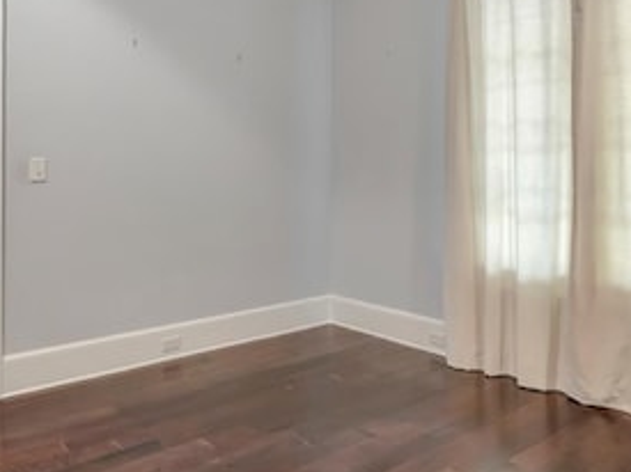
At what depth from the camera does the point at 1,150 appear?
10.7ft

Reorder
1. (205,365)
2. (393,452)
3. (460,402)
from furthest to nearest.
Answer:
(205,365) → (460,402) → (393,452)

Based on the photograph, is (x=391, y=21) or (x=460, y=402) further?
(x=391, y=21)

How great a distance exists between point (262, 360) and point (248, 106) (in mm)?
1702

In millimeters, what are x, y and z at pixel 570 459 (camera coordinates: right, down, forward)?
(1070, 917, 2631)

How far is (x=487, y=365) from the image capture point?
3600mm

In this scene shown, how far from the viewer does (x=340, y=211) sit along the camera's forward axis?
467 centimetres

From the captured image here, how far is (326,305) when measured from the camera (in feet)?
15.7

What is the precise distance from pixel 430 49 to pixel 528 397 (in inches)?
87.0

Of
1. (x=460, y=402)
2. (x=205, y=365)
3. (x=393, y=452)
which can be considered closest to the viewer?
(x=393, y=452)

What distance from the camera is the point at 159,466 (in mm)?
2677

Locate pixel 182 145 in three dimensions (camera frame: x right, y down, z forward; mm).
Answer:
(-848, -600, 3934)

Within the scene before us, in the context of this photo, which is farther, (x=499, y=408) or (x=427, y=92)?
(x=427, y=92)

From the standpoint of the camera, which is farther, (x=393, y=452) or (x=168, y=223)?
(x=168, y=223)

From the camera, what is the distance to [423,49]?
396cm

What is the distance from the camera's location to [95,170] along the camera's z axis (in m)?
3.60

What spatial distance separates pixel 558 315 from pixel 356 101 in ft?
6.81

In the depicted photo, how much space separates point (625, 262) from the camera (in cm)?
297

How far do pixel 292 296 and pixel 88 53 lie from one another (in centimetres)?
218

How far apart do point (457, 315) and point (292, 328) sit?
53.4 inches

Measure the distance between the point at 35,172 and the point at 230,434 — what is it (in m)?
1.74

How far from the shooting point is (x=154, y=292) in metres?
3.91

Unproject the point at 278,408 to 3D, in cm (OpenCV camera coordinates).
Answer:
(-18, 85, 323)
